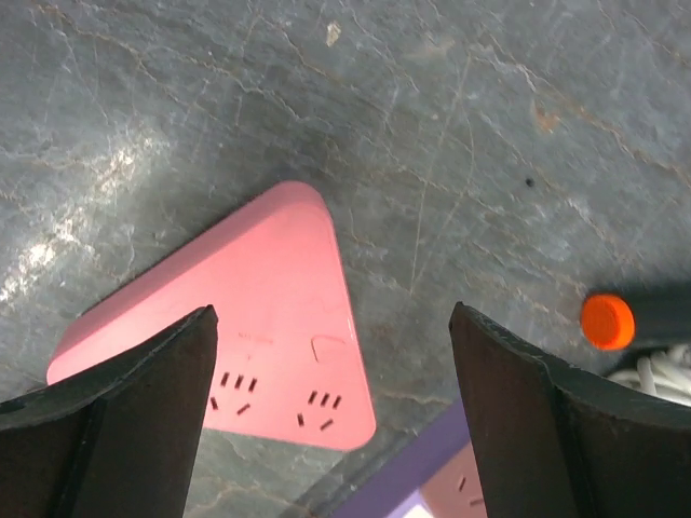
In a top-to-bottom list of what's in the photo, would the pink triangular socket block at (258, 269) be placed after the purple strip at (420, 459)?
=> no
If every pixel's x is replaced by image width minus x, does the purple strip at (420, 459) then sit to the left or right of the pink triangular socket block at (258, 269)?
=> left
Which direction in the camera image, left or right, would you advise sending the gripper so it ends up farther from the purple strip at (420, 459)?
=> left
